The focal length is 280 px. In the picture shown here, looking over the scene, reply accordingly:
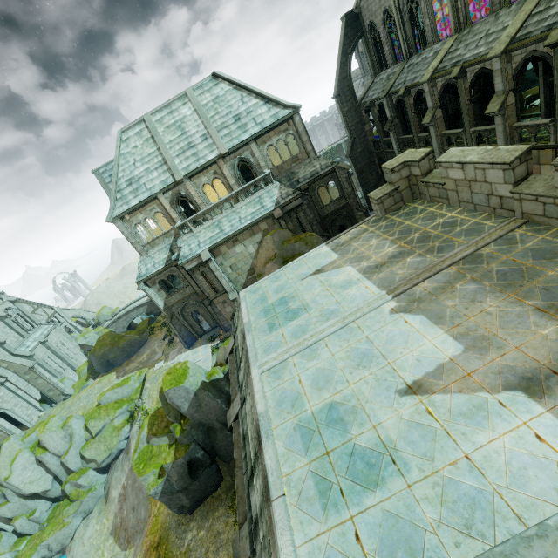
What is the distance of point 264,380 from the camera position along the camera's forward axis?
7457mm

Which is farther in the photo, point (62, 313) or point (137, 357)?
point (62, 313)

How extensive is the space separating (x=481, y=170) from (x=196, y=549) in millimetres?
23745

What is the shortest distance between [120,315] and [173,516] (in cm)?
3773

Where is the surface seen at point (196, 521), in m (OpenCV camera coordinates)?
(-5.31, 15.64, 17.97)

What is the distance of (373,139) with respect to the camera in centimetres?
3262

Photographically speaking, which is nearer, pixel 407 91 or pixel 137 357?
pixel 407 91

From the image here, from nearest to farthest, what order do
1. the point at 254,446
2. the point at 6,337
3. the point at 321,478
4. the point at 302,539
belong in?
1. the point at 302,539
2. the point at 321,478
3. the point at 254,446
4. the point at 6,337

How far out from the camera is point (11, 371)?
104ft

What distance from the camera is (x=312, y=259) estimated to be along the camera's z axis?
38.7 ft

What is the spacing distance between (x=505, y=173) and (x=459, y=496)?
7627 mm

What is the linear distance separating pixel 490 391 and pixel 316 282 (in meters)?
6.15

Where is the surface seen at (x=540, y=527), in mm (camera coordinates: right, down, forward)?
(3111, 2955, 3324)

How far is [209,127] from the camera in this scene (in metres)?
24.1

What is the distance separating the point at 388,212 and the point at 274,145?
53.5 feet

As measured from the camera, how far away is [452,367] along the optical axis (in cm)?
536

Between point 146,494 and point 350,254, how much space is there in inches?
1027

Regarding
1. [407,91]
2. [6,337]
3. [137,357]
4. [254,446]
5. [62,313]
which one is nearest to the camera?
[254,446]

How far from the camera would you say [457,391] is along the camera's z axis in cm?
498

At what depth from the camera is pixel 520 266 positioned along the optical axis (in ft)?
21.3

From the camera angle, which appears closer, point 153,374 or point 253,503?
point 253,503

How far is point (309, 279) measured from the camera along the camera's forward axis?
34.7ft

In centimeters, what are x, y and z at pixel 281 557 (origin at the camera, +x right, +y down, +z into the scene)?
(3, 424, 424)
